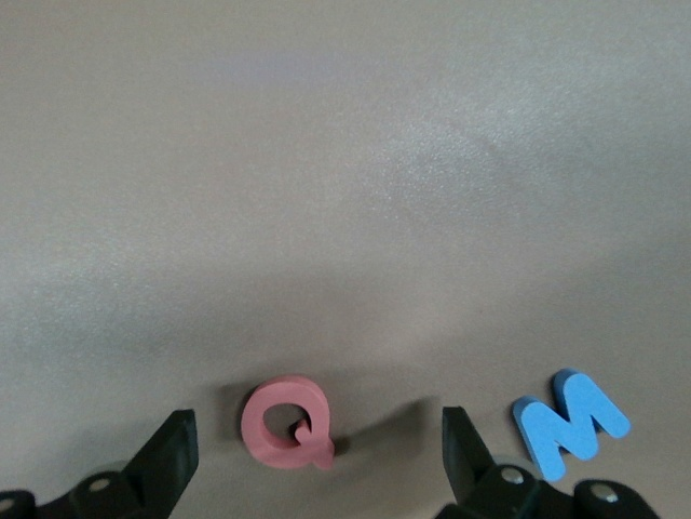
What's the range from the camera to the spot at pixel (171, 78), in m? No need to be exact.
Approximately 0.15m.
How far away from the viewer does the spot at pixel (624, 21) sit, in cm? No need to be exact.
Approximately 16cm.
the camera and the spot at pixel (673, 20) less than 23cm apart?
Yep.
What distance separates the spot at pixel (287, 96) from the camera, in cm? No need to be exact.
The depth is 15cm.
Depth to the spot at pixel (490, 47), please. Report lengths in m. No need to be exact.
The depth is 0.15m.
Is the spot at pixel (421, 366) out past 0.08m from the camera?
Yep.
